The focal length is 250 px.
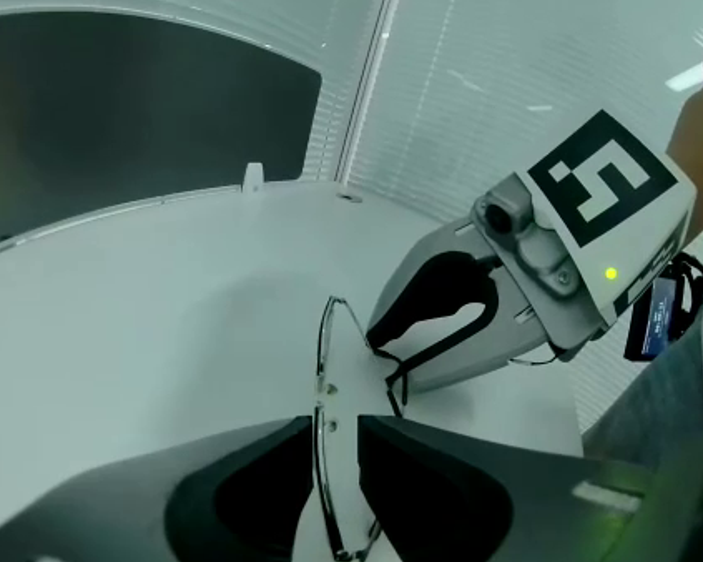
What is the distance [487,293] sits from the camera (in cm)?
14.0

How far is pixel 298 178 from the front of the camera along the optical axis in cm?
58.5

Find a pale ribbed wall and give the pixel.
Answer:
(554, 10)

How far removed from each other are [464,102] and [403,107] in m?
0.166

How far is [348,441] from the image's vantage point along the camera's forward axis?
14.0 centimetres

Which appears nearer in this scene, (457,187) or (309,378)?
(309,378)

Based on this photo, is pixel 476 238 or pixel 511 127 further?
pixel 511 127

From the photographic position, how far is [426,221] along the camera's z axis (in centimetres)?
63.4

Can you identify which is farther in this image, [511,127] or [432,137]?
[432,137]

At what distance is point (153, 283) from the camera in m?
0.191

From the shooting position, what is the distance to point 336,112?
61.3cm

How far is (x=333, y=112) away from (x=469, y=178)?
398 mm

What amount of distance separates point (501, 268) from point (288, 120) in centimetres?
49.3

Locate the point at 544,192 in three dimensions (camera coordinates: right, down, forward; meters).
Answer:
(0.097, -0.046, 0.108)

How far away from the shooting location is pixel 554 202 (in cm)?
10.3

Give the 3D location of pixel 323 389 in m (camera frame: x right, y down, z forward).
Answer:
(-0.019, 0.075, 0.162)

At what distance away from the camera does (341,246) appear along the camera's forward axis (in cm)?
35.8

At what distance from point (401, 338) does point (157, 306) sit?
21.7 centimetres
